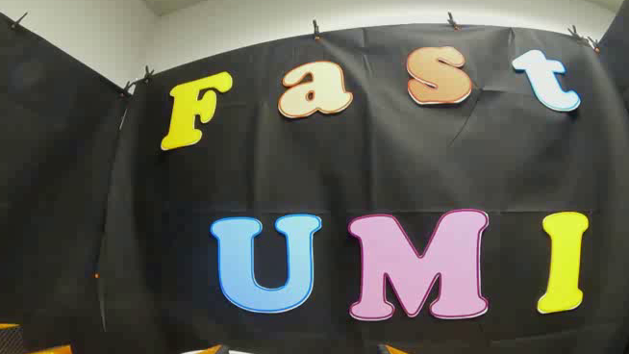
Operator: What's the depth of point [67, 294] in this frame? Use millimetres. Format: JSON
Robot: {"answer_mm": 685}
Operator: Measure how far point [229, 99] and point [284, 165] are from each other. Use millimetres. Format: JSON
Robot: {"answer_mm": 381}
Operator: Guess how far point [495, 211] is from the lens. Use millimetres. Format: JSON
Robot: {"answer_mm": 750}
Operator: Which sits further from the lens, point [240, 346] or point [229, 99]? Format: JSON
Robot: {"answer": "point [229, 99]"}
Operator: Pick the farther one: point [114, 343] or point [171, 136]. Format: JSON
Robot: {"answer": "point [171, 136]"}
